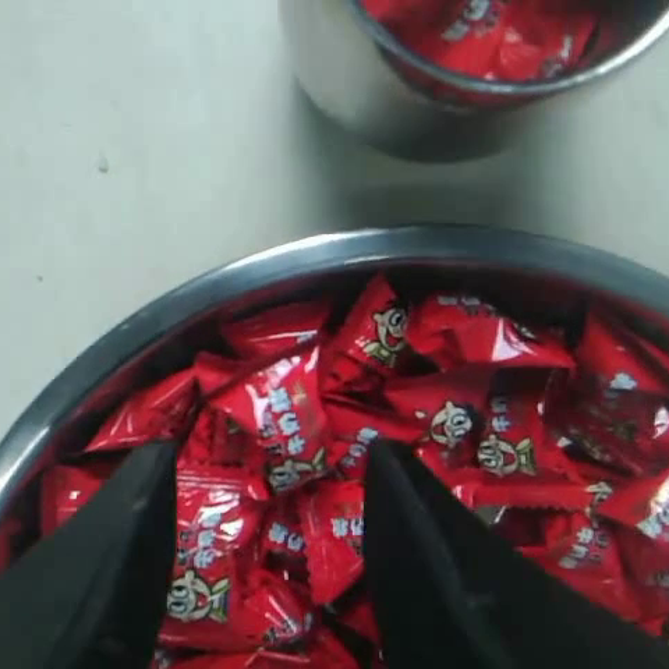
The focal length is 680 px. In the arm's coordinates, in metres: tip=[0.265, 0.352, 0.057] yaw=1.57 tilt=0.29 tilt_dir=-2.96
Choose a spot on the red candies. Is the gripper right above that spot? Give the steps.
Red candies: at (445, 420)
Spot straight below the gripper: (276, 445)
Error right in the picture ≈ 0.040 m
Error up in the picture ≈ 0.002 m
Picture right, in the arm's axes = (cos(yaw), sin(yaw)) = (cos(1.57), sin(1.57)) = (0.001, 1.000)
Picture up, in the arm's axes = (-sin(yaw), cos(yaw)) = (-1.000, 0.001)
Move = error right × picture right + error up × picture up = 0.040 × (0.001, 1.000) + 0.002 × (-1.000, 0.001) = (-0.002, 0.040) m
Target = tip + move = (0.265, 0.352) + (-0.002, 0.040) = (0.263, 0.392) m
Length of the move = √((-0.002)² + 0.040²) = 0.040 m
Lined up (within 0.02 m)? 0.040 ≥ 0.02, so no
